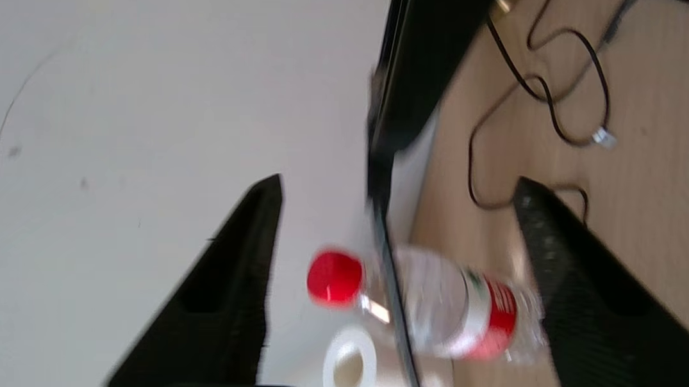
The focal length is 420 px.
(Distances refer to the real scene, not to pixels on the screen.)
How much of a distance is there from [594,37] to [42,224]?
1.598ft

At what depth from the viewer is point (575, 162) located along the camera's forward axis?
0.35 metres

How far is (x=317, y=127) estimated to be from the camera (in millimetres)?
437

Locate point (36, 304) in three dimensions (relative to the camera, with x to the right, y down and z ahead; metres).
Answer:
(-0.222, 0.081, 0.307)

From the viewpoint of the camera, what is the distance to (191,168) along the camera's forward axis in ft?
1.21

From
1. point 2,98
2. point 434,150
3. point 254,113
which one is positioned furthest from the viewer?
point 434,150

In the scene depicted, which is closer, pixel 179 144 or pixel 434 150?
pixel 179 144

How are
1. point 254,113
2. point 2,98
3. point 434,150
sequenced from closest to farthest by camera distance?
point 2,98
point 254,113
point 434,150

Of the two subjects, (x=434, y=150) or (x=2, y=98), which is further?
(x=434, y=150)

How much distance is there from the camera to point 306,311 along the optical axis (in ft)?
1.36

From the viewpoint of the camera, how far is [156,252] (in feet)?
1.15

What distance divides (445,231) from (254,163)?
0.22m

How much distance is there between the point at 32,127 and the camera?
12.44 inches

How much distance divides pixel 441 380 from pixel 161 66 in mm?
372

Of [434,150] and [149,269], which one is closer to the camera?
[149,269]

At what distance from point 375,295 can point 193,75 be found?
0.26 m

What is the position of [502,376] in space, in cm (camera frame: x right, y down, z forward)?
(13.5, 15.6, 34.1)

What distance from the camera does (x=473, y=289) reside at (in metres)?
0.28

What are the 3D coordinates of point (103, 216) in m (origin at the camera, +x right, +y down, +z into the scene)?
(-0.188, 0.018, 0.333)

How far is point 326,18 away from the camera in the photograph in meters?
0.45

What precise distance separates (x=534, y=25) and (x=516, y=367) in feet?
1.15

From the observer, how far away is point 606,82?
352 mm

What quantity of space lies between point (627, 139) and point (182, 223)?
14.70 inches
